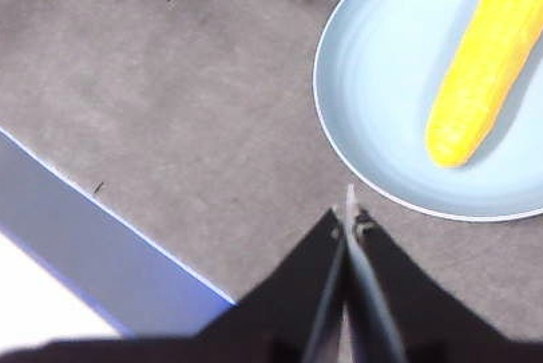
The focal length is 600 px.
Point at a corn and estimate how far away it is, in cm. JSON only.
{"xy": [514, 12], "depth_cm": 34.1}
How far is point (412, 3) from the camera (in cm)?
40.2
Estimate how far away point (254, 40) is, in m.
0.43
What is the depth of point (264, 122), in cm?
39.5
